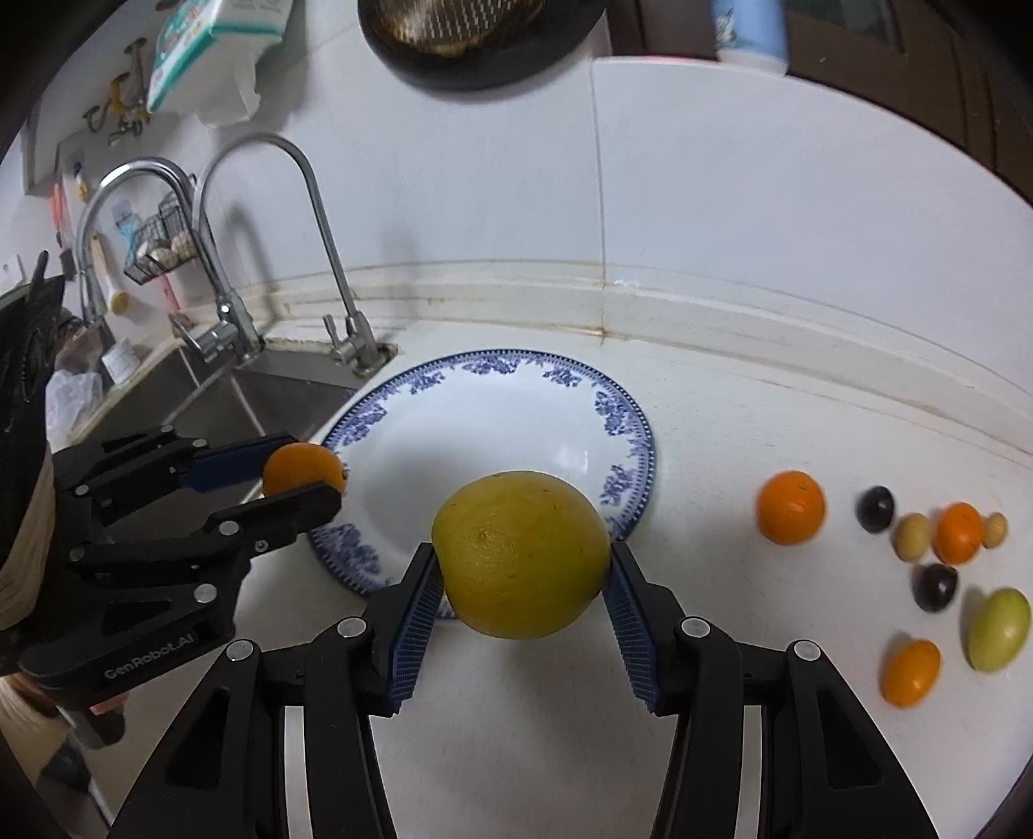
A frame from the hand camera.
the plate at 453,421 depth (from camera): 275mm
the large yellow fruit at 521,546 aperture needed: 46mm
